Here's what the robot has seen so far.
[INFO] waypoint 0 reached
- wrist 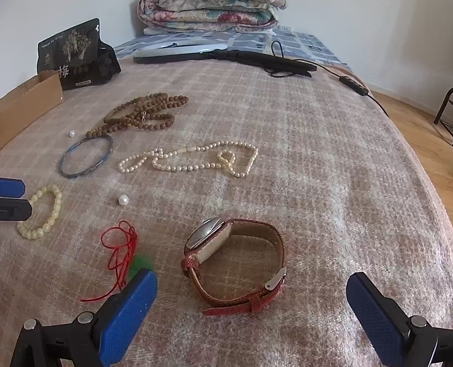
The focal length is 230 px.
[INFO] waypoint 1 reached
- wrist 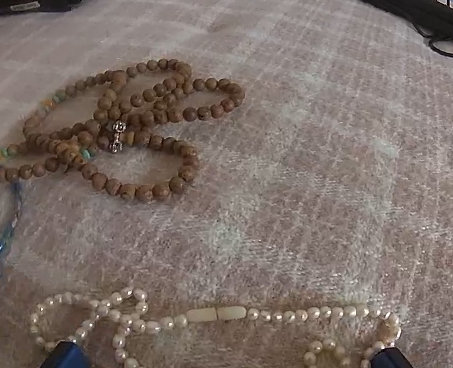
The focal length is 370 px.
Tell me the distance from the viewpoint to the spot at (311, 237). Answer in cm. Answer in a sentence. The distance between the lens and the spot at (311, 237) is 12.9 centimetres.
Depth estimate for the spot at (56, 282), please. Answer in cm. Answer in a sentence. Seen from the camera, the spot at (56, 282) lies at a depth of 11.8 centimetres.
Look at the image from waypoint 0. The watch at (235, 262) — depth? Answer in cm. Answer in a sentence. The watch at (235, 262) appears at a camera distance of 13.6 centimetres.
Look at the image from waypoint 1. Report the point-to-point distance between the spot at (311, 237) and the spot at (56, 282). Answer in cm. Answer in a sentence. The segment joining the spot at (311, 237) and the spot at (56, 282) has a length of 9.4 centimetres.
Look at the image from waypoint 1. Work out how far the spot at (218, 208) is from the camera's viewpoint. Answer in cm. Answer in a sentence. In camera coordinates, the spot at (218, 208) has a depth of 13.8 centimetres.
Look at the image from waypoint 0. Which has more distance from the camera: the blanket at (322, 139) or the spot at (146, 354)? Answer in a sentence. Measured from the camera, the farther of the spot at (146, 354) and the blanket at (322, 139) is the blanket at (322, 139).
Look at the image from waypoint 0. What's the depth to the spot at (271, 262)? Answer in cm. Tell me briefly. The depth of the spot at (271, 262) is 13.5 centimetres.
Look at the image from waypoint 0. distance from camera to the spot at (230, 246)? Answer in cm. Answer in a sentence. Measured from the camera, the spot at (230, 246) is 14.4 centimetres away.
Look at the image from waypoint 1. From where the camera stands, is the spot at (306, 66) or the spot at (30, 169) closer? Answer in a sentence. Depth-wise, of the spot at (306, 66) and the spot at (30, 169), the nearer is the spot at (30, 169).
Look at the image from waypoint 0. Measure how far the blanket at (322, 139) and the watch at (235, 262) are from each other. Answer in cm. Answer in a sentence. The actual distance between the blanket at (322, 139) and the watch at (235, 262) is close to 17.0 centimetres.
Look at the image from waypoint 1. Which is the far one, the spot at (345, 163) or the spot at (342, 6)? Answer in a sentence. Between the spot at (342, 6) and the spot at (345, 163), the one that lies farther from the camera is the spot at (342, 6).
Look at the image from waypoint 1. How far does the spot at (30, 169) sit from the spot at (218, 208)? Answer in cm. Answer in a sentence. The distance from the spot at (218, 208) to the spot at (30, 169) is 8.6 centimetres.
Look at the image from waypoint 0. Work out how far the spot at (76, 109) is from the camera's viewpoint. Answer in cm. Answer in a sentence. The spot at (76, 109) has a depth from the camera of 31.0 centimetres.
